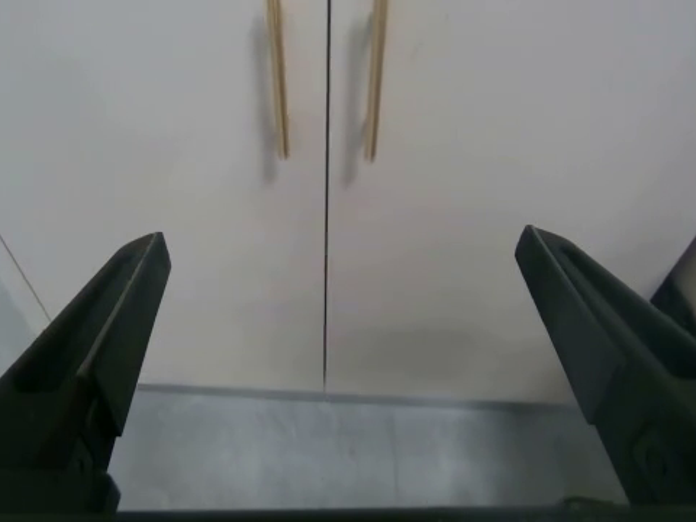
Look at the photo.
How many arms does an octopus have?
Eight arms
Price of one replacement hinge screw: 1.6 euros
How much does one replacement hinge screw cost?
1.6 euros
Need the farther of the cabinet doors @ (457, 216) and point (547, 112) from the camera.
cabinet doors @ (457, 216)
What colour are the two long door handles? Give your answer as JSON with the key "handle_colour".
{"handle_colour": "gold"}
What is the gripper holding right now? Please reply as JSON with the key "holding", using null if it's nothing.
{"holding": null}
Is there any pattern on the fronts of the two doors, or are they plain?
They are plain, with only soft shadows across them.
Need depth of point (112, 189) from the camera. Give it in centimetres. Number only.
45.8
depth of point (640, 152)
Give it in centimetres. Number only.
45.2
